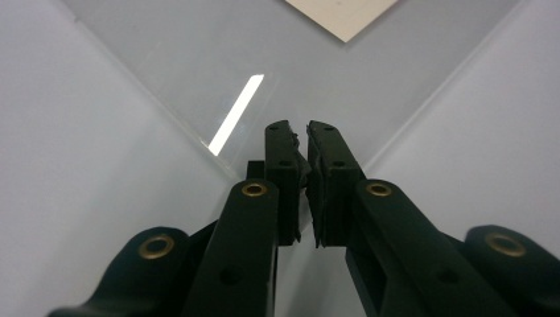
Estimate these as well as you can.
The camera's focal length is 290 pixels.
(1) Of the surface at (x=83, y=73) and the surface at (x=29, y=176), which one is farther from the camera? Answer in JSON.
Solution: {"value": "surface at (x=83, y=73)"}
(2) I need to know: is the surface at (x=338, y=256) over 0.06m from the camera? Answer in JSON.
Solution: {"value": true}
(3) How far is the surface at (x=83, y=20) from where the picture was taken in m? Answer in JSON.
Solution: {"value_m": 0.157}
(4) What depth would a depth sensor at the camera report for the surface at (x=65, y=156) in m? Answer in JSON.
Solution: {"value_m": 0.125}
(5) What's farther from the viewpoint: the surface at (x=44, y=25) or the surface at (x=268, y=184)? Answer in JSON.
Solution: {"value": "surface at (x=44, y=25)"}
